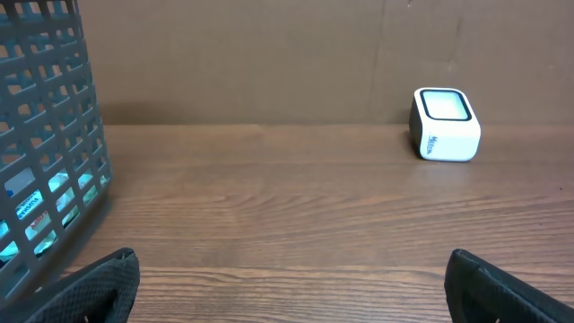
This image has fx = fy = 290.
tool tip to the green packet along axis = 0.138 m
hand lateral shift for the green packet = left: 0.219 m
